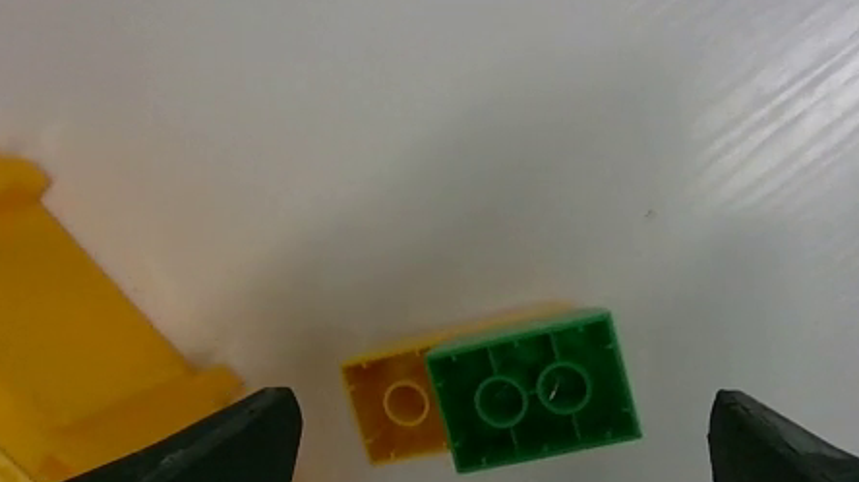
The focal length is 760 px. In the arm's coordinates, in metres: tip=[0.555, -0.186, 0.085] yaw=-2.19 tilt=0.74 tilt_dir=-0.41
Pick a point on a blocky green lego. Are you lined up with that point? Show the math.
Blocky green lego: pixel (538, 388)
Where the gripper would land if it went straight down: (531, 364)
Gap right in the picture ≈ 0.002 m
Gap up in the picture ≈ -0.005 m
Picture right, in the arm's axes = (cos(yaw), sin(yaw)) = (cos(-2.19), sin(-2.19)) = (-0.580, -0.814)
Picture up, in the arm's axes = (-sin(yaw), cos(yaw)) = (0.814, -0.580)
Move = gap right × picture right + gap up × picture up = 0.002 × (-0.580, -0.814) + (-0.005) × (0.814, -0.580) = (-0.005, 0.001) m
Goal = tip + move = (0.555, -0.186) + (-0.005, 0.001) = (0.550, -0.185) m
Length of the move = √((-0.005)² + 0.001²) = 0.005 m
Lined up (within 0.02 m)? 0.005 < 0.02, so yes
